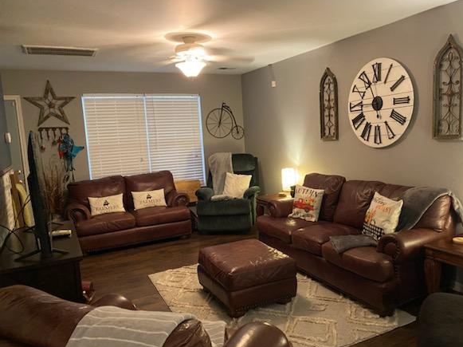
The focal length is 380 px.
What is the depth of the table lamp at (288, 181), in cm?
518.8
